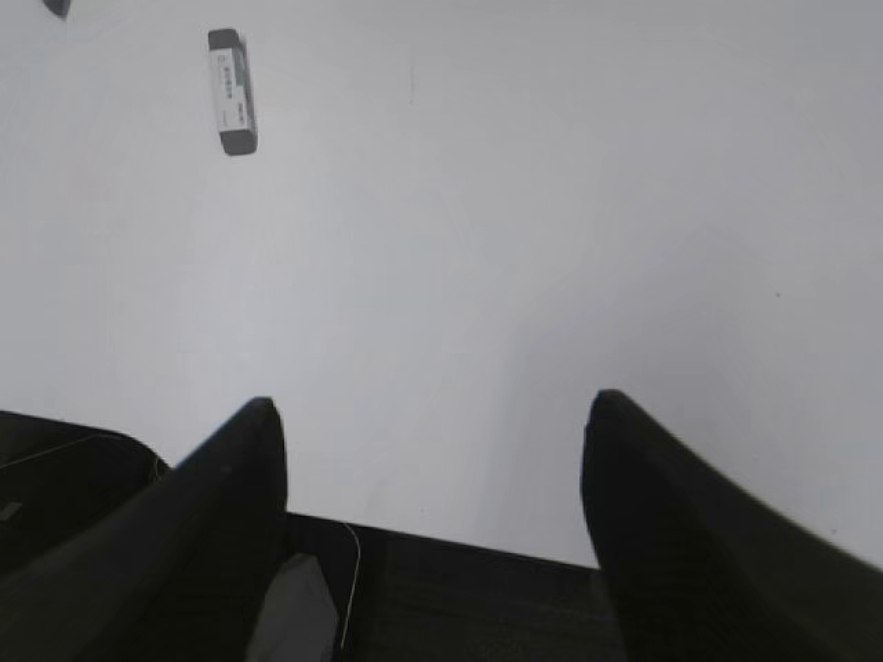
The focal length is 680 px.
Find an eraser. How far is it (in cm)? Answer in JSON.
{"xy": [231, 82], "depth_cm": 34.6}
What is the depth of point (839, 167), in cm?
36.0
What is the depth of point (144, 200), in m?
0.350
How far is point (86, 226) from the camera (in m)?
0.348
